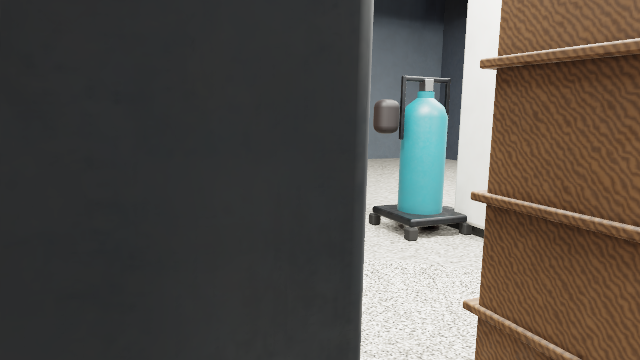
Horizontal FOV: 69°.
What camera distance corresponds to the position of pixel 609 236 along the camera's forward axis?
120.4cm

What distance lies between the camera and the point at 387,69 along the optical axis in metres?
11.682

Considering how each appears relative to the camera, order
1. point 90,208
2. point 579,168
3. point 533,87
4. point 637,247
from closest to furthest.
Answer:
point 90,208, point 637,247, point 579,168, point 533,87

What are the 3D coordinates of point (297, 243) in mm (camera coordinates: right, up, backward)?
(-32, -91, -667)

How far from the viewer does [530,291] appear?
56.65 inches

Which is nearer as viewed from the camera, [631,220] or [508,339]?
[631,220]

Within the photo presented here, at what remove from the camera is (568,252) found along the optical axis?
4.311 feet

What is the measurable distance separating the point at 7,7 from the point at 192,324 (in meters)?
0.425

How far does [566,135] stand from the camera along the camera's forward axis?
1306mm

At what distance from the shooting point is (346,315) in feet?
2.358

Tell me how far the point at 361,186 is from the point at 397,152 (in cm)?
1163.8

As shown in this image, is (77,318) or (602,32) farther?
(602,32)

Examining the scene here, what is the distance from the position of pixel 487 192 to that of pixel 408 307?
55.33 inches

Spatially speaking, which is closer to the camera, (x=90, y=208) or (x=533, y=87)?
(x=90, y=208)

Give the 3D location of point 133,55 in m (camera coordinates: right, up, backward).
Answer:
(-0.217, 0.145, -0.545)

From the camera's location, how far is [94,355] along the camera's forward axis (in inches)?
22.59

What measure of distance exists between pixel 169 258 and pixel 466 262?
3.407 metres

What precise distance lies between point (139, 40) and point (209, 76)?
0.089 meters

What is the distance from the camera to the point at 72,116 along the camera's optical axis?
52.8 centimetres

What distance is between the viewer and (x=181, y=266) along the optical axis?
1.978 feet

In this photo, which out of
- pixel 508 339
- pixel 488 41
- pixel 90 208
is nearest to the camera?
pixel 90 208

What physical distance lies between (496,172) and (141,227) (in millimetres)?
1263

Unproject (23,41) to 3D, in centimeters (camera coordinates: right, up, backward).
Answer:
(-31.7, 14.8, -49.9)
